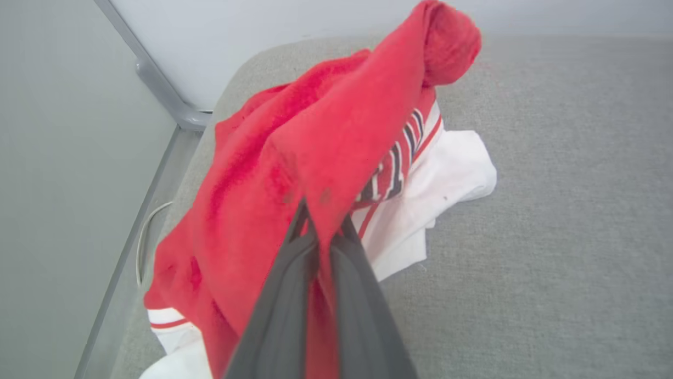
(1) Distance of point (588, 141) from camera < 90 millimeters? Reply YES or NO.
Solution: NO
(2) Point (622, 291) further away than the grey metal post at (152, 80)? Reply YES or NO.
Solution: NO
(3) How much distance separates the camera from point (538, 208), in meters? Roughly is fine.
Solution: Point (538, 208) sits 0.19 meters from the camera.
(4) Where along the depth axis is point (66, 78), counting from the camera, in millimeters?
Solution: The distance between the lens and point (66, 78) is 402 millimeters.
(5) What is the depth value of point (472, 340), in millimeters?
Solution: Point (472, 340) appears at a camera distance of 158 millimeters.
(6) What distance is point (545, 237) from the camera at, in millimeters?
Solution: The distance from the camera to point (545, 237) is 176 millimeters.
